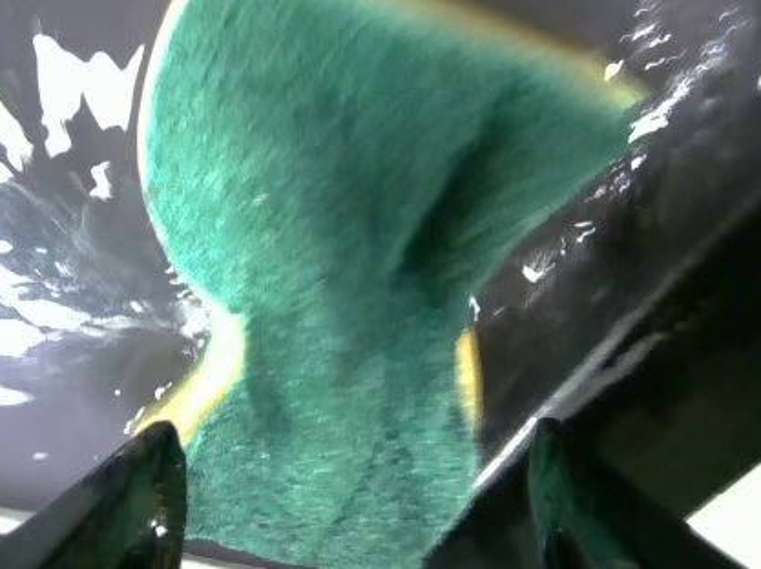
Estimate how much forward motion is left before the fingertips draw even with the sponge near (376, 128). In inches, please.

0.7

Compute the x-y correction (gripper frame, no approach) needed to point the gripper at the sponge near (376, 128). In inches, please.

0.1 to the right and 1.9 up

